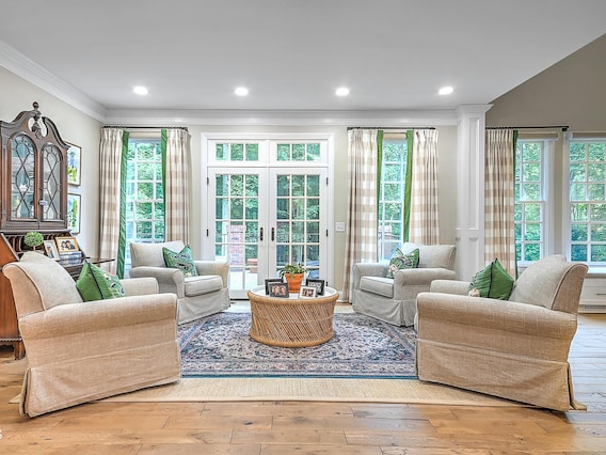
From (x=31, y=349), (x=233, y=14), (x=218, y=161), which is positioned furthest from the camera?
(x=218, y=161)

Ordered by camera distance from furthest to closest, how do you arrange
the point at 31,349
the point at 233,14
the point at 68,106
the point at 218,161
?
the point at 218,161 > the point at 68,106 > the point at 233,14 > the point at 31,349

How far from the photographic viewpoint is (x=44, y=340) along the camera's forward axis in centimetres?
212

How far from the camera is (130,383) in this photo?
2.37m

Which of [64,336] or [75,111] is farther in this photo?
[75,111]

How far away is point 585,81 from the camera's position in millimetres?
5431

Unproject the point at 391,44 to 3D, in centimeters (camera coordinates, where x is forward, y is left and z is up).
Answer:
(342, -79, 164)

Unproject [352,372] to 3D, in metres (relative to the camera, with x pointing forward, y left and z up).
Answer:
(2.81, -0.37, -1.07)

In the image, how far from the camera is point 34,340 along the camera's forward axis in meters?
2.11

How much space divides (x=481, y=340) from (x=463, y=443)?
2.33 ft

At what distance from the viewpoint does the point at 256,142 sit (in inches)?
215

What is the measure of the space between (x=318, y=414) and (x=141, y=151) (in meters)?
4.68

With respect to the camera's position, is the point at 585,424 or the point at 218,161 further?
the point at 218,161

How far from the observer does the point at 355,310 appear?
4.70 m

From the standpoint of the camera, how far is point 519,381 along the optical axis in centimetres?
235

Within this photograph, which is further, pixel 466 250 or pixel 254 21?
pixel 466 250

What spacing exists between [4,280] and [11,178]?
86cm

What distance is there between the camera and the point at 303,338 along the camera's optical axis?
333cm

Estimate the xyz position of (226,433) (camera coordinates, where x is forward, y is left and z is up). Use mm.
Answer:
(1979, 406, -1089)

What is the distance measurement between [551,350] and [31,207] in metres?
4.18

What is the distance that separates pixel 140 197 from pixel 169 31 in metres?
2.94

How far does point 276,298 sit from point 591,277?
441cm

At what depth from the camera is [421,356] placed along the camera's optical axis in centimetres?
265
